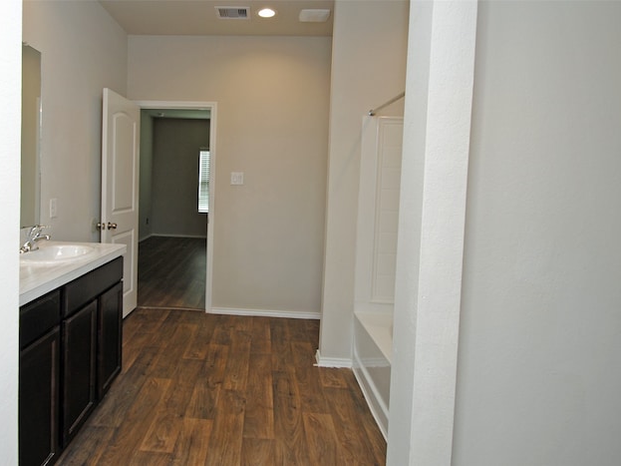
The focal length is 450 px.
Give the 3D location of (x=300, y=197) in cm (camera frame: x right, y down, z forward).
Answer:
(-10, -35, 433)

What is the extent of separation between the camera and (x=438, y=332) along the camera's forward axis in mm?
1048

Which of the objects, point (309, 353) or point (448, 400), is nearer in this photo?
point (448, 400)

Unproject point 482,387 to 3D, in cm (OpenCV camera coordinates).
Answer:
(43, 38, 111)

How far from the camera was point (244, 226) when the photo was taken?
434 cm

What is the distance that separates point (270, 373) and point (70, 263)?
1.53 m

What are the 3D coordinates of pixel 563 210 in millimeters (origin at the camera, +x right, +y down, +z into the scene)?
(627, -57, 1112)

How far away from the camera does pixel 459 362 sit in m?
1.10

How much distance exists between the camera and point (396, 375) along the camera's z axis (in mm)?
1173

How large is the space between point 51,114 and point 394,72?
2.28 metres

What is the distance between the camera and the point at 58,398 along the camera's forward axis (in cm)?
187

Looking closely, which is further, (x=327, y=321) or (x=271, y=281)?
(x=271, y=281)

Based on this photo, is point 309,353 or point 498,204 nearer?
point 498,204

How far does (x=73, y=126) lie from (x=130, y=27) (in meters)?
1.36

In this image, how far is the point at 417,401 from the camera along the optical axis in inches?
41.6

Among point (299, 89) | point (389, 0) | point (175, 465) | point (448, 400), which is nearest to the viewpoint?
point (448, 400)

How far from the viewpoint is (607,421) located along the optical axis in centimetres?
114

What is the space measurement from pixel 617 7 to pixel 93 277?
228cm

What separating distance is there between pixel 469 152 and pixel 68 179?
9.71 ft

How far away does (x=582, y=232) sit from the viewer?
3.68 feet

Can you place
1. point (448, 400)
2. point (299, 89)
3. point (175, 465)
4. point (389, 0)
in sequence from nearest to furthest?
point (448, 400) < point (175, 465) < point (389, 0) < point (299, 89)

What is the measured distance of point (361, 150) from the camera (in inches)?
123

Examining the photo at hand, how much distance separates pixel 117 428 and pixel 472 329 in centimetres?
195
